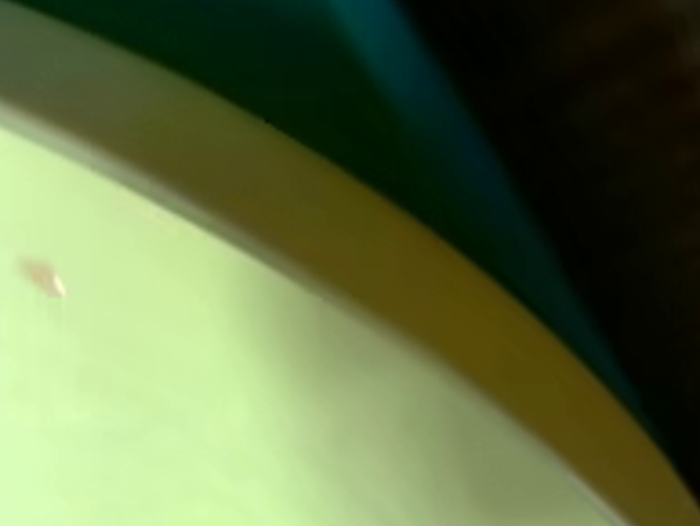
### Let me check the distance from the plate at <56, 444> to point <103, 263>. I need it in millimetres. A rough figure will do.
31 mm or so.

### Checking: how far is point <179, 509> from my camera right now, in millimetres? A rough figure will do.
Around 143 mm.

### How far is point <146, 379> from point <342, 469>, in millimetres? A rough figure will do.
Approximately 22 mm.

